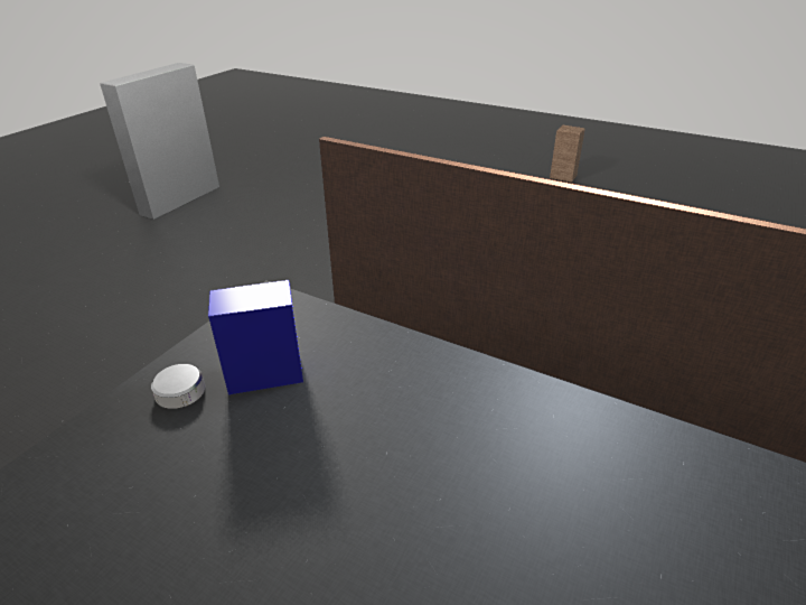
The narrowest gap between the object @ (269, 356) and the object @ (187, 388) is 0.039 m.
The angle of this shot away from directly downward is 55°.
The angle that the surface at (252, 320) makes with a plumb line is 0°.
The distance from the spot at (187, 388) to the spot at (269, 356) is 0.147 m.
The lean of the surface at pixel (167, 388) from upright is 89°.
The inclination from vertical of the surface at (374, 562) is 90°.
